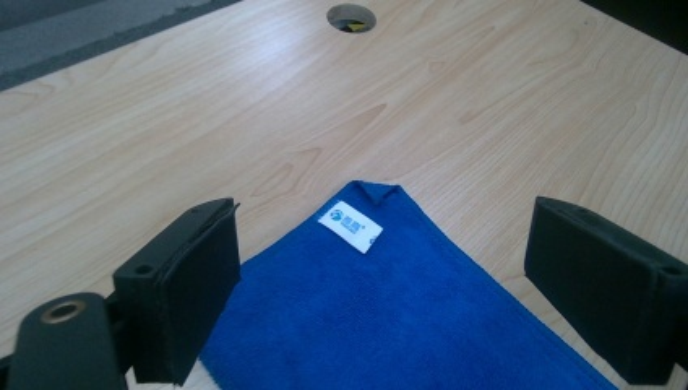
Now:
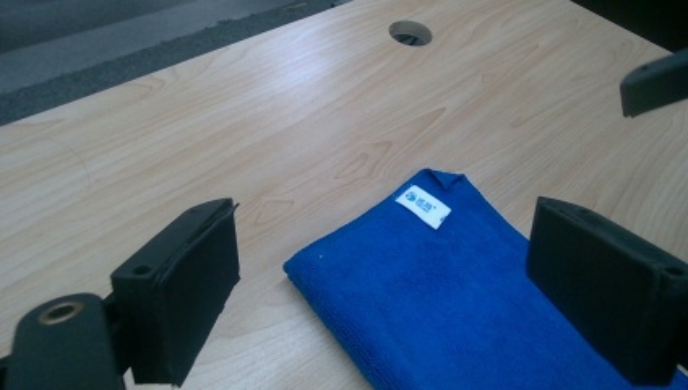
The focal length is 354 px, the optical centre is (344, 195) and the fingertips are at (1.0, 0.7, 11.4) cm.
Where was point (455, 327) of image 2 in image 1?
[380, 374]
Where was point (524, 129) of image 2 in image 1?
[475, 124]
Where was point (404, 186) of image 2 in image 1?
[330, 202]
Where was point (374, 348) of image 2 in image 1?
out of view
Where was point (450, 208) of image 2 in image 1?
[381, 227]
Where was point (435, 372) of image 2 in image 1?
out of view
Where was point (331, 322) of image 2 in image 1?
[224, 386]
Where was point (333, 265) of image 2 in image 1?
[232, 311]
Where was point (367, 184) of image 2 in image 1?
[289, 201]
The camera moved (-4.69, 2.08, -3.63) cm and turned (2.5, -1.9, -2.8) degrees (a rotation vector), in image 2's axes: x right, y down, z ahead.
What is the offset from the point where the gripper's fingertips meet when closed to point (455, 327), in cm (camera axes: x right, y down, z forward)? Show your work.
Same point in image 1: (380, 374)
Lens distortion: small
Corrected for the turn = (380, 374) rotated by (-2.5, 1.9, 2.8) degrees = (383, 396)
Parallax in x = 383 - 455 = -72 px
Pixels from centre = 383 - 344 = 39 px
Depth = (focal length * move right - pixels from centre * move ahead) / parallax = (354 * (-4.69) - 39 * (-3.63)) / (-72) = (-1660.26 - (-141.57)) / (-72) = -1518.69 / (-72) = 21.1 cm
Right of the camera = (x - centre x) * depth / focal length = (455 - 344) * 21.1 / 354 = 6.6 cm
Down from the camera = (y - centre y) * depth / focal length = (327 - 195) * 21.1 / 354 = 7.9 cm
Offset = (right, down, depth) - fingertips = (6.6, 7.9, 21.1) - (1.0, 0.7, 11.4) = (5.6, 7.2, 9.7) cm
Would closing now pinch that exact spot? no
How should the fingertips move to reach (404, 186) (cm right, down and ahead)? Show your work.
Same point in image 1: (330, 202)
Lens distortion: small
Corrected for the turn = (330, 202) rotated by (-2.5, 1.9, 2.8) degrees = (341, 217)
Parallax in x = 341 - 404 = -63 px
Pixels from centre = 341 - 344 = -3 px
Depth = (focal length * move right - pixels from centre * move ahead) / parallax = (354 * (-4.69) - (-3) * (-3.63)) / (-63) = (-1660.26 - 10.89) / (-63) = -1671.15 / (-63) = 26.5 cm
Right of the camera = (x - centre x) * depth / focal length = (404 - 344) * 26.5 / 354 = 4.5 cm
Down from the camera = (y - centre y) * depth / focal length = (186 - 195) * 26.5 / 354 = -0.7 cm
Offset = (right, down, depth) - fingertips = (4.5, -0.7, 26.5) - (1.0, 0.7, 11.4) = (3.5, -1.4, 15.1) cm
Would closing now pinch that exact spot? no
